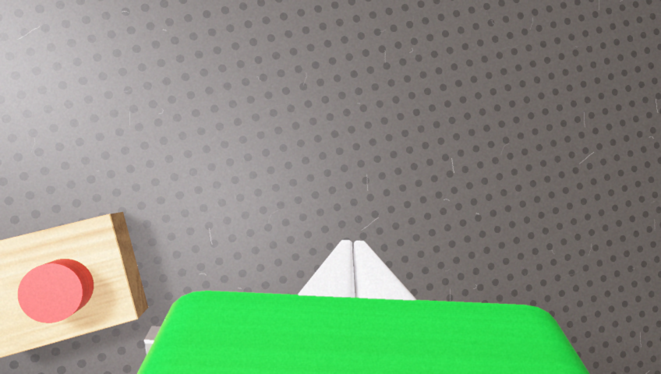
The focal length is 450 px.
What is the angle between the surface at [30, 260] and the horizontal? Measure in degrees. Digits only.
0
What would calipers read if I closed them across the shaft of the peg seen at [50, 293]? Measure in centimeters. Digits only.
2.9
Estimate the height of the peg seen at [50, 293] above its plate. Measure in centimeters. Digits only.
1.6
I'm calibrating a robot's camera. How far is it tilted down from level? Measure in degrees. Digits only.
81
